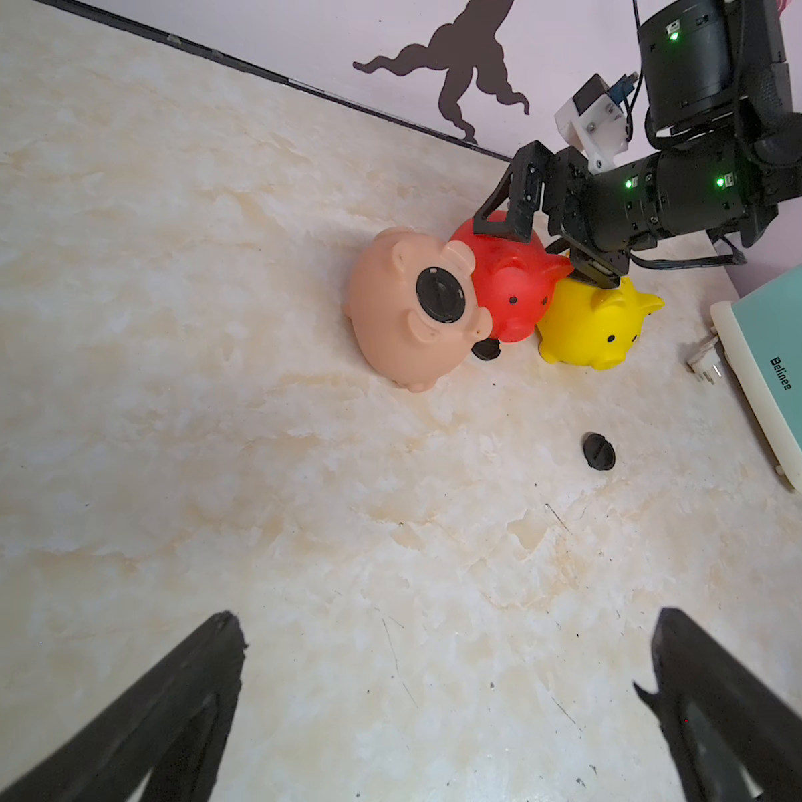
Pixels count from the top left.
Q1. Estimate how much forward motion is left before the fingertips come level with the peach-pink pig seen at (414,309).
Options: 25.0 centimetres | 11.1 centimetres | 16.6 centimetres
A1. 25.0 centimetres

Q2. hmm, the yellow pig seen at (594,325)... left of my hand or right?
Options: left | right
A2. right

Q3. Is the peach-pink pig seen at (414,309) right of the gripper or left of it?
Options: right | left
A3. left

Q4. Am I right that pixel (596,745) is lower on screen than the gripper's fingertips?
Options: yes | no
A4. yes

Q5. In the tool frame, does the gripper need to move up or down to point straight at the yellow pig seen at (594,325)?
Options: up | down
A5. down

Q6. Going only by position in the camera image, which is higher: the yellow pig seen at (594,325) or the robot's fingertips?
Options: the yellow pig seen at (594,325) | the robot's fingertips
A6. the yellow pig seen at (594,325)

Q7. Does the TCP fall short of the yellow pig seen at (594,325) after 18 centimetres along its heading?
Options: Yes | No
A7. Yes

